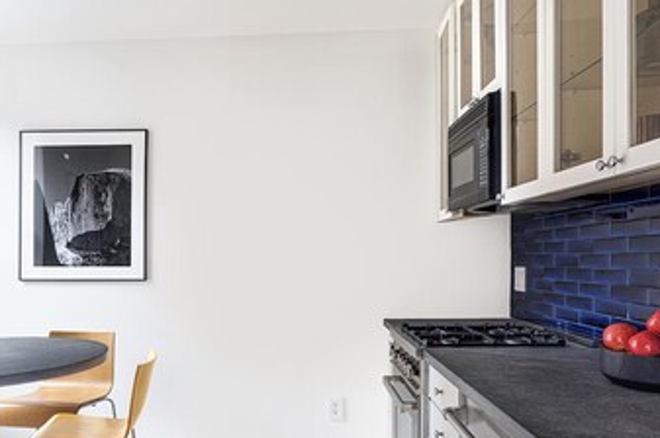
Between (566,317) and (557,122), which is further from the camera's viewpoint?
(566,317)

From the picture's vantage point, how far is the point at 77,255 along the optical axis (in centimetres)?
294

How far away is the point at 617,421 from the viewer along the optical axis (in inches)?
47.1

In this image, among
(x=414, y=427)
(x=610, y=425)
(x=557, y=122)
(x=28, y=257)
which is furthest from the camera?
(x=28, y=257)

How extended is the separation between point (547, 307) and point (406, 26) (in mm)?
1616

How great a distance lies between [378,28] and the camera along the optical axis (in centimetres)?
311

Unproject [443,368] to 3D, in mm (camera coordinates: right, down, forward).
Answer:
(344, 470, 1762)

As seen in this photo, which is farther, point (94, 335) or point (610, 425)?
point (94, 335)

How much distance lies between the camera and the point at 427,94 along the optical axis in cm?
314

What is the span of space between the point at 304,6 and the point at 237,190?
0.99 metres

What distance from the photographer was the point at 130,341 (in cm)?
295

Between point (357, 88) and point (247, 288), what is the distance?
1246 mm

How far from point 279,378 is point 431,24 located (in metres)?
2.07

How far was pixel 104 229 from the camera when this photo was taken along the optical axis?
116 inches

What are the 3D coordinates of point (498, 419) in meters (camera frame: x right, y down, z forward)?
(0.37, 0.46, 1.29)

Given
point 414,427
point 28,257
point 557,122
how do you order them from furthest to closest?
point 28,257
point 414,427
point 557,122

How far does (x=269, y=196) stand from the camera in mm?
3050

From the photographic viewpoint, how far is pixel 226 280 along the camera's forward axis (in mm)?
3003

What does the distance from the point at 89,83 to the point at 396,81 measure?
171cm

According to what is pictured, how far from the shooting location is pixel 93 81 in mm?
3027

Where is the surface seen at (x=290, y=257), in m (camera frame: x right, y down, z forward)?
(-0.23, 0.22, 3.04)

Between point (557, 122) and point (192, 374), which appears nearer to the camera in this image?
point (557, 122)

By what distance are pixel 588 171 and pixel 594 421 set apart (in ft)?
2.17
